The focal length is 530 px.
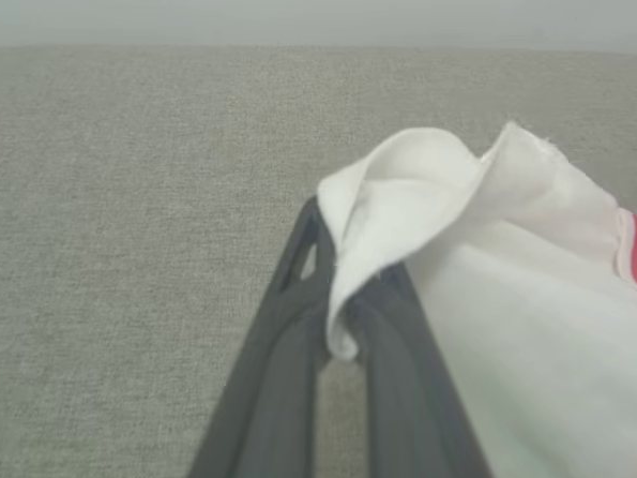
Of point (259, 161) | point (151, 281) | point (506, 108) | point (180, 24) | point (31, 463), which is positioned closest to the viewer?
point (31, 463)

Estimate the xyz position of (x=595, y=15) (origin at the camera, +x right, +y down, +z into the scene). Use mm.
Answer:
(318, -254, 546)

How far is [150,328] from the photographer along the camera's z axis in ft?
0.721

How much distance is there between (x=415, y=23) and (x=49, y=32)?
396 mm

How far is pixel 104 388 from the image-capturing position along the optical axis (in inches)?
8.02

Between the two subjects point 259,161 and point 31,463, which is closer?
point 31,463

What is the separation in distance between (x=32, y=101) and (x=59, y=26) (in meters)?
0.269

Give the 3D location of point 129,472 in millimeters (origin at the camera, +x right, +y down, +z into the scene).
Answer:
(-61, 76, 186)

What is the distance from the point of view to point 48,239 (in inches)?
9.90

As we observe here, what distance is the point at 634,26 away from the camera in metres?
0.556

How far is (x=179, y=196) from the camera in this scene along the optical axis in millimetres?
269

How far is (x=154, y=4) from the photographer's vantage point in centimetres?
53.5

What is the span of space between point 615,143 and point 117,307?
0.288m

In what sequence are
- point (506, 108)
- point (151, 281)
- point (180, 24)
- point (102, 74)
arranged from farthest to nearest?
point (180, 24) → point (102, 74) → point (506, 108) → point (151, 281)

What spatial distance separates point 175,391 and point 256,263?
6.4cm

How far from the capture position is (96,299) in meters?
0.229

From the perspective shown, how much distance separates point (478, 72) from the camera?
1.203 ft

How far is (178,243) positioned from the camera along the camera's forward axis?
24.8 centimetres

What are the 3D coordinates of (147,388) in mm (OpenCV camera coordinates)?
(-61, 54, 203)

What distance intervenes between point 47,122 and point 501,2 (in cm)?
46.2

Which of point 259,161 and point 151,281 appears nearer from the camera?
point 151,281

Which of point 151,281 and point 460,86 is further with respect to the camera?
point 460,86

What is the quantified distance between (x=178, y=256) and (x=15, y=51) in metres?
0.274
